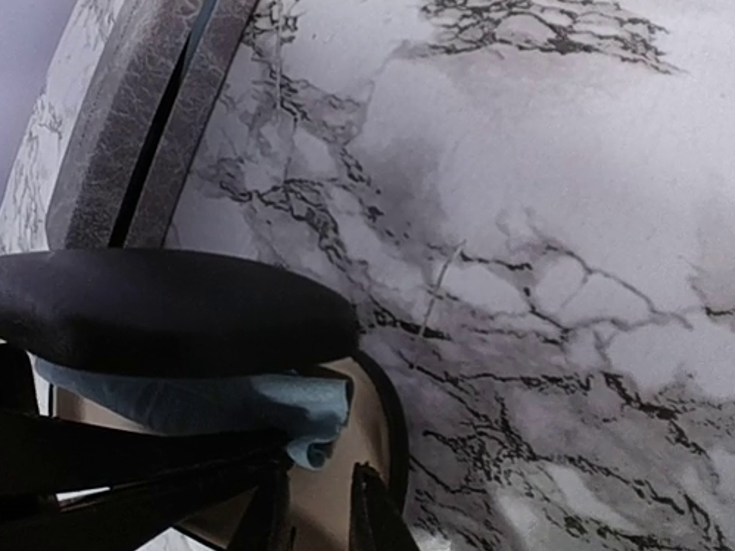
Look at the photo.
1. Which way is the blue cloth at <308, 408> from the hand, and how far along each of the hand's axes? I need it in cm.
0.2 cm to the left, 0.1 cm up and 2.5 cm forward.
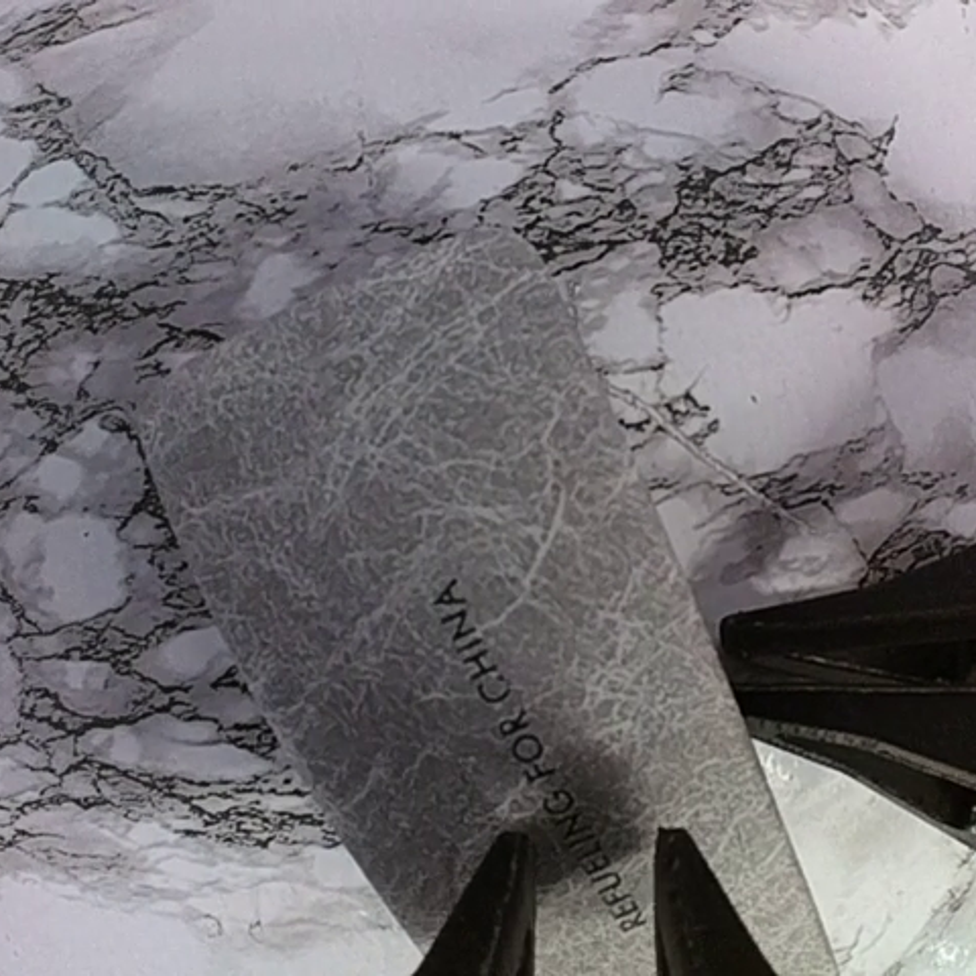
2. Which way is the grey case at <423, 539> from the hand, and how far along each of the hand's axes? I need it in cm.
2.3 cm to the left, 4.4 cm up and 1.9 cm forward.
